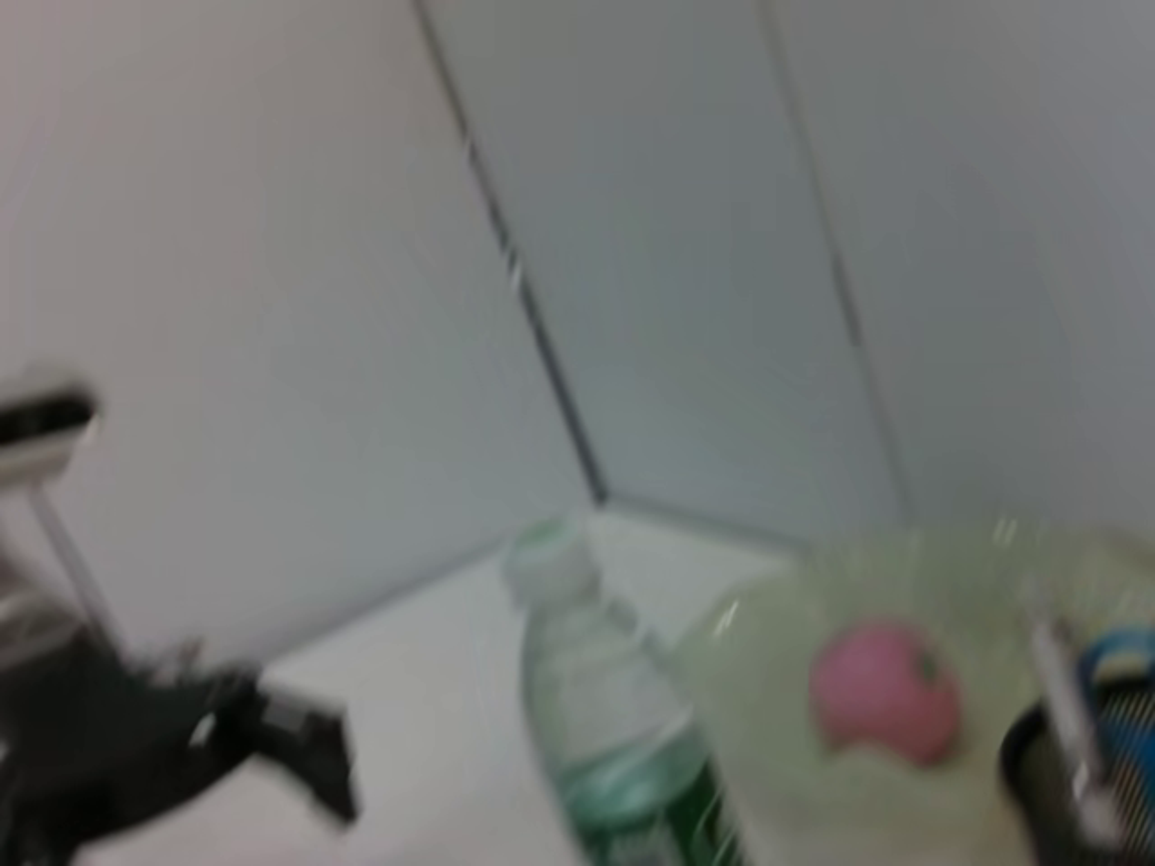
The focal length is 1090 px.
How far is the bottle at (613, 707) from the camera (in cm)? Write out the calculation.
Real size ≈ 5.2 cm
Edge pixels: (533, 744), (671, 681)
Size in pixels = sqrt((671 - 533)^2 + (744 - 681)^2) = 152 px
Distance = focal length * real size / size in pixels = 1090 * 5.2 / 152 = 37.3 cm
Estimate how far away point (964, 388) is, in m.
0.54
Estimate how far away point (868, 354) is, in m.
0.59
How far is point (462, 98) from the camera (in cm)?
86.8
